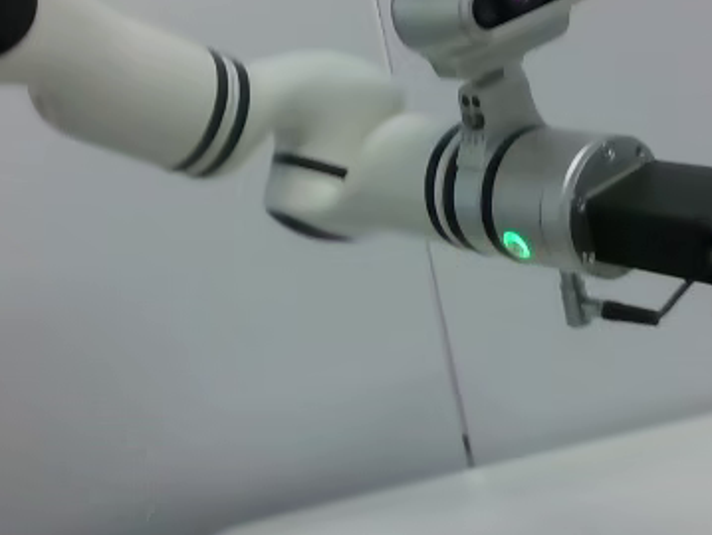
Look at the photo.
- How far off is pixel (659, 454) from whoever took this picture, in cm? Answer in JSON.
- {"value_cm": 79.3}
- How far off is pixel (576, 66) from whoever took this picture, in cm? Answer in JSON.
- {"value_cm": 80.7}
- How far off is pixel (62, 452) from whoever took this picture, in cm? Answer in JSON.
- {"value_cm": 84.2}
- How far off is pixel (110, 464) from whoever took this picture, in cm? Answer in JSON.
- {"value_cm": 84.4}
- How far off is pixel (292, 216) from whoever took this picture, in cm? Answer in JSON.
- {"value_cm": 61.6}
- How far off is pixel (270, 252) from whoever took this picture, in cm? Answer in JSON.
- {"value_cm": 82.4}
